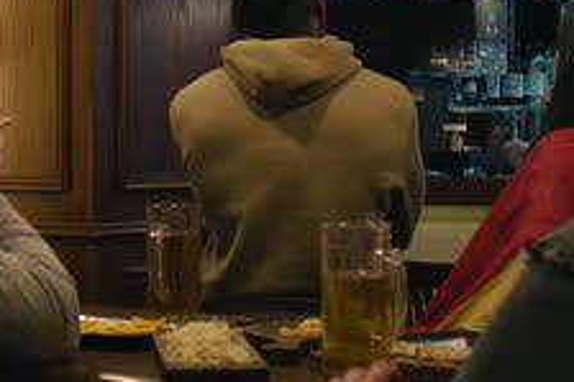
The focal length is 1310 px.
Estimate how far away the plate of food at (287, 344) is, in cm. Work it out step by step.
Edges: (244, 335), (321, 326)
Actual size ≈ 11.2 cm
Apparent size = sqrt((321 - 244)^2 + (335 - 326)^2) = 78 px
Distance = focal length * actual size / apparent size = 1310 * 11.2 / 78 = 188.1 cm
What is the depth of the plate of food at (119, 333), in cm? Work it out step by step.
Edges: (79, 322), (171, 325)
Actual size ≈ 13.6 cm
Apparent size = sqrt((171 - 79)^2 + (325 - 322)^2) = 92 px
Distance = focal length * actual size / apparent size = 1310 * 13.6 / 92 = 193.7 cm
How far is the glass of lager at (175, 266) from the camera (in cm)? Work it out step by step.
Edges: (172, 202), (172, 315)
Actual size ≈ 17.7 cm
Apparent size = 315 - 202 = 113 px
Distance = focal length * actual size / apparent size = 1310 * 17.7 / 113 = 205.2 cm
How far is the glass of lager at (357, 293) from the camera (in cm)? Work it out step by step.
Edges: (360, 220), (360, 366)
Actual size ≈ 18.7 cm
Apparent size = 366 - 220 = 146 px
Distance = focal length * actual size / apparent size = 1310 * 18.7 / 146 = 167.8 cm
